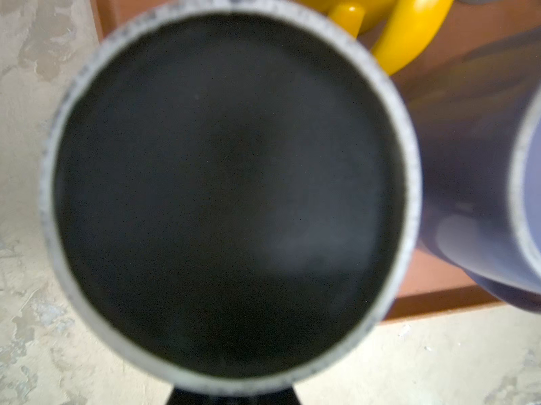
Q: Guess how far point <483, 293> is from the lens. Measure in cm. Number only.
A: 17.5
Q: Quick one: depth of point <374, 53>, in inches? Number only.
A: 3.0
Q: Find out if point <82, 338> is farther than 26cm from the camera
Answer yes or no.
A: No
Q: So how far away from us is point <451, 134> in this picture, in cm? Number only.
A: 7.7
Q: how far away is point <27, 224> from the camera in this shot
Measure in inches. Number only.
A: 5.1
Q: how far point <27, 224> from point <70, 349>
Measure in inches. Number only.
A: 3.5
